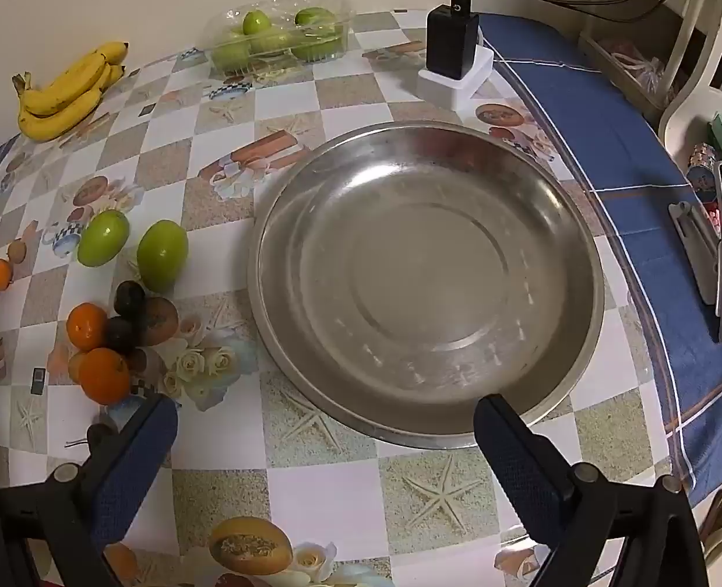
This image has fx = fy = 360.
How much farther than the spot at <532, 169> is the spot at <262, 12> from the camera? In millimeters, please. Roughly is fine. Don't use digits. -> one hundred twenty-one millimetres
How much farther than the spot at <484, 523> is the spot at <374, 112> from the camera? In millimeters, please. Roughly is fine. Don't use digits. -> one hundred forty-six millimetres
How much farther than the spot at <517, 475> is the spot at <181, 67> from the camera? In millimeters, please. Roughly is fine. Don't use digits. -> three hundred seventeen millimetres
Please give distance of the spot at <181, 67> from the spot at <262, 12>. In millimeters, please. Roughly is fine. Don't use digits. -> one hundred forty-three millimetres
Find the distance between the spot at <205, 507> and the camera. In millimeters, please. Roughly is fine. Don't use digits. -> one hundred eighty millimetres
